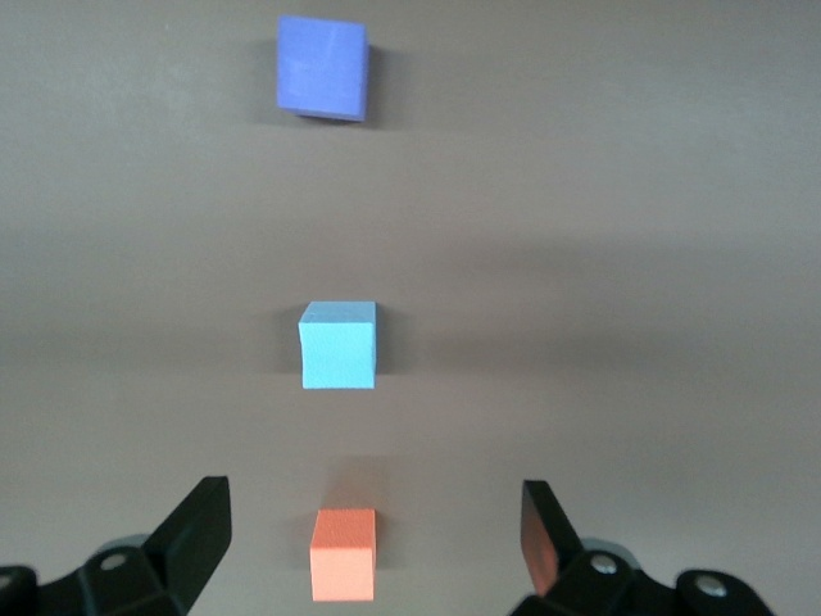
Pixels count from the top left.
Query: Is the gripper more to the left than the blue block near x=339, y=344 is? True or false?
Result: False
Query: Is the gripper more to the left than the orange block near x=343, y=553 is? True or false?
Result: False
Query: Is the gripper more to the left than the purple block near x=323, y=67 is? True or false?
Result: False
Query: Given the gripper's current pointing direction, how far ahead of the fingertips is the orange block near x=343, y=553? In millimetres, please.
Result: 292
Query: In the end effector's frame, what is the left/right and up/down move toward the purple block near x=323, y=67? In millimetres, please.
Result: left: 51, then up: 210
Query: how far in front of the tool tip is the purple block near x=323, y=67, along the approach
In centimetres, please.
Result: 21.5
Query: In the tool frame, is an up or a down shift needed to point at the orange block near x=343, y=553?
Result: down
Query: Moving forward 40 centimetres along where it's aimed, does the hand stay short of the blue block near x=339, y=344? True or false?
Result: False
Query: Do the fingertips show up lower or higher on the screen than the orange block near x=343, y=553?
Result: Higher
